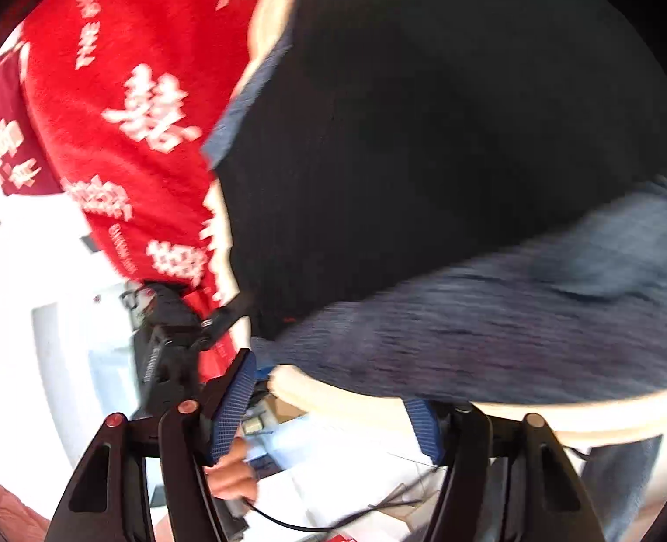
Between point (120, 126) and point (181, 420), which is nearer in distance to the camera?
point (181, 420)

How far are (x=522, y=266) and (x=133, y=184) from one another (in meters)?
0.77

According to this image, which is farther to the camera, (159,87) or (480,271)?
(159,87)

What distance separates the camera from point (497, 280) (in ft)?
0.26

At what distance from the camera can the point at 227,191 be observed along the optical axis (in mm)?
352

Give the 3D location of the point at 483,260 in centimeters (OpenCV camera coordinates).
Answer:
(5.1, -0.4, 8.2)

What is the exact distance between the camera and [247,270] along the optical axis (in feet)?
0.97

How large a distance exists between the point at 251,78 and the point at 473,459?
0.41 m

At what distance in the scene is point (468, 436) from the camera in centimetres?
5.9

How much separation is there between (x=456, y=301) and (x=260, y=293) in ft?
0.69

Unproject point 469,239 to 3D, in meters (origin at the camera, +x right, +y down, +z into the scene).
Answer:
(0.047, -0.011, 0.085)

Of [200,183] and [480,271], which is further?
[200,183]

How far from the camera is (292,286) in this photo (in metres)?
0.21

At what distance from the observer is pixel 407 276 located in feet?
0.37

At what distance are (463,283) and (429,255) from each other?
0.02m

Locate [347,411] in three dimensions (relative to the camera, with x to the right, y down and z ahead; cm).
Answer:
(1.6, 15.0, 26.1)

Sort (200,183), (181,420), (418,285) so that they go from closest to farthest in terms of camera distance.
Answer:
1. (181,420)
2. (418,285)
3. (200,183)

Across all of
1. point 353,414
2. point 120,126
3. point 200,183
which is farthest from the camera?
point 200,183

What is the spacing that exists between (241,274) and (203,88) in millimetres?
340

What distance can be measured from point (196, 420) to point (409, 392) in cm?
7.8

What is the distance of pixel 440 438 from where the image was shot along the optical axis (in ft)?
0.21

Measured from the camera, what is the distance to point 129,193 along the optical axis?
562mm

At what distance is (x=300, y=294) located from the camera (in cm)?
19.7
